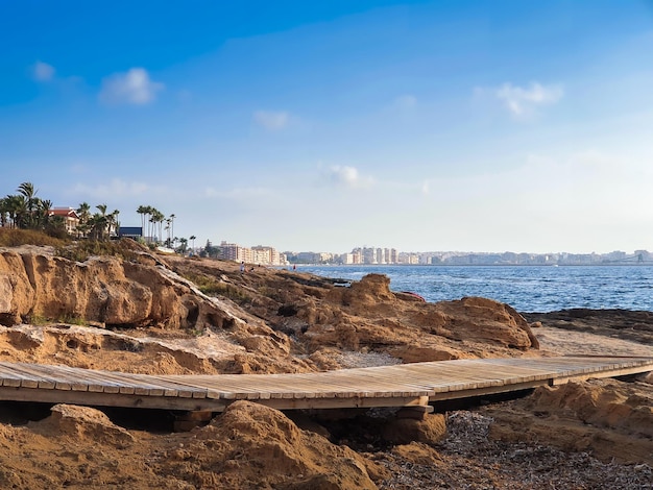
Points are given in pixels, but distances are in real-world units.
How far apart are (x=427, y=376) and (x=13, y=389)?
629 centimetres

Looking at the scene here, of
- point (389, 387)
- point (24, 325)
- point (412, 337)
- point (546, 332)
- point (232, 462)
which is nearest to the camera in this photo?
point (232, 462)

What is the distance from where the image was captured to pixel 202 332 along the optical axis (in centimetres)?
1486

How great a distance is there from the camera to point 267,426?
6832 millimetres

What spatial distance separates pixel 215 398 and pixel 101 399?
4.32ft

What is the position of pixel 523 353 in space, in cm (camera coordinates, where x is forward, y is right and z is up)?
(1784, 549, -304)

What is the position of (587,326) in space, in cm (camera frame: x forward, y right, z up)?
(2967, 1212, -380)

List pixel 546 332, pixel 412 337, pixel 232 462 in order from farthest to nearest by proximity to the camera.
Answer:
pixel 546 332
pixel 412 337
pixel 232 462

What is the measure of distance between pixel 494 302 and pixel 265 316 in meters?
7.45

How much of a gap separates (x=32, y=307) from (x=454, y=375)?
8.19 m

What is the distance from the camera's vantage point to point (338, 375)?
10328 millimetres

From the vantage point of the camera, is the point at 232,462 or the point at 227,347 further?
the point at 227,347

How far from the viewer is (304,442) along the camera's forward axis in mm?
6934

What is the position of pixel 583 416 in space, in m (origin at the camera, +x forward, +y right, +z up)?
(9.14, 3.67, -2.45)

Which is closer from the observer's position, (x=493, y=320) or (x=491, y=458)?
(x=491, y=458)

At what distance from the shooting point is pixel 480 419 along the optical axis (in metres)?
9.44

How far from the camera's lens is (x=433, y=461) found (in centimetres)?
764

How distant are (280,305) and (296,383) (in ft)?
36.5

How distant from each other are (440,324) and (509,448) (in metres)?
11.1

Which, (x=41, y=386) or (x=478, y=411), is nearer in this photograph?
(x=41, y=386)

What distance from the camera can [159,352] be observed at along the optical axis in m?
12.1

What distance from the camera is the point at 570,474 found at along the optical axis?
729 centimetres

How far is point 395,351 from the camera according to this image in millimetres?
15547
